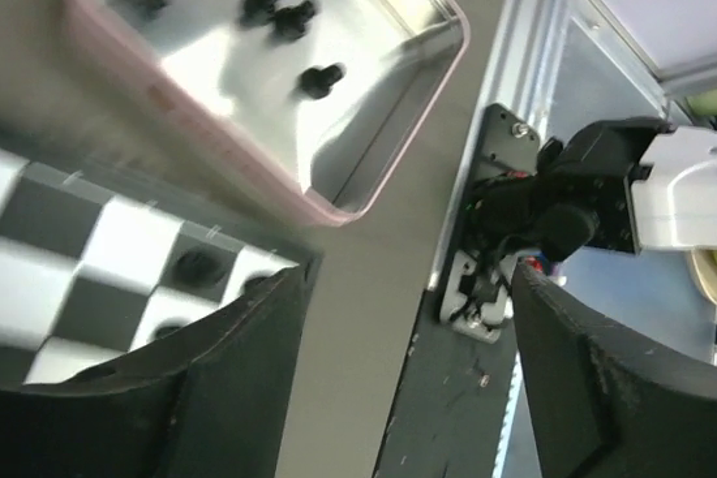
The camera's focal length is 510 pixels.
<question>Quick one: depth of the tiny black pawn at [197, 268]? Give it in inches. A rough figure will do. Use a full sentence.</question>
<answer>From where the picture was taken, the tiny black pawn at [197, 268] is about 10in away.</answer>
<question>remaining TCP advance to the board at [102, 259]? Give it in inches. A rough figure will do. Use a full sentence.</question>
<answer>Measured along the approach axis, the fingertips are short of the board at [102, 259] by 2in.</answer>
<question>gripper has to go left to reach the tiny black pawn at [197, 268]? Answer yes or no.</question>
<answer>Yes</answer>
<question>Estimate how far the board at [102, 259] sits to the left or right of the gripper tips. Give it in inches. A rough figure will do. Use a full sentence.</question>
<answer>Laterally, the board at [102, 259] lies away from the gripper tips by 6in left.</answer>
